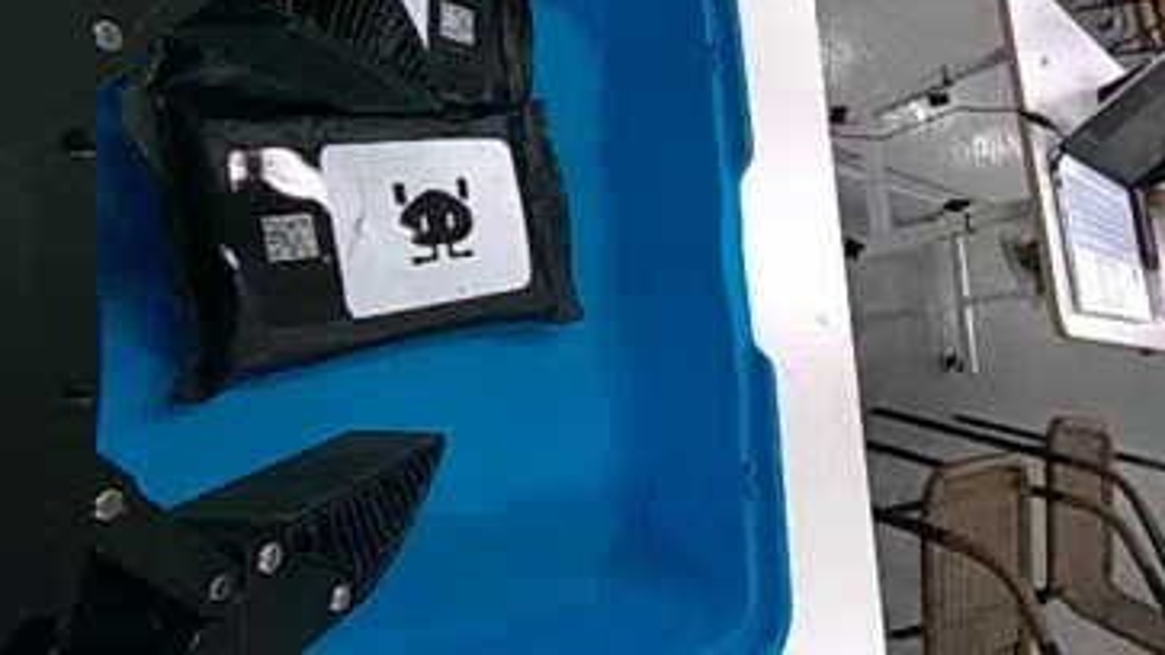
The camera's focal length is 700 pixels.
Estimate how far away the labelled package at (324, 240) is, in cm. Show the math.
Physical size ≈ 13.1 cm
Endpoints: (175, 253), (566, 221)
Size in the image = √((566 - 175)² + (253 - 221)²) = 392 px
Depth = focal length × physical size / size in the image = 700 × 13.1 / 392 = 23.4 cm
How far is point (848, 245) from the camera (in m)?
1.280
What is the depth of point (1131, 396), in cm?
340.0
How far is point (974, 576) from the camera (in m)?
1.219
